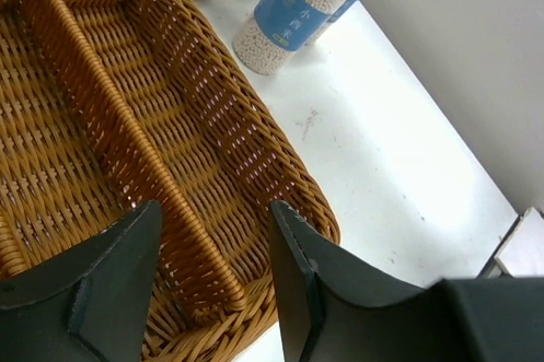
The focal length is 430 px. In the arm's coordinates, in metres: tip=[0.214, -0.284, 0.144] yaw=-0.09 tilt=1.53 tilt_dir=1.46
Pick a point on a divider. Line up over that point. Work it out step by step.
Divider: pixel (92, 102)
Going straight down, the gripper lands at: (101, 307)
Error right in the image ≈ -0.036 m
Error up in the image ≈ 0.109 m
Image right, in the arm's axes = (cos(yaw), sin(yaw)) = (cos(-0.09), sin(-0.09)) = (0.996, -0.090)
Image up, in the arm's axes = (-sin(yaw), cos(yaw)) = (0.090, 0.996)
Move = error right · image right + error up · image up = -0.036 · (0.996, -0.090) + 0.109 · (0.090, 0.996) = (-0.026, 0.112) m
Target = tip + move = (0.214, -0.284) + (-0.026, 0.112) = (0.188, -0.172) m
Distance to move = √((-0.026)² + 0.112²) = 0.115 m
Lined up before the move (within 0.02 m)? 0.115 ≥ 0.02, so no
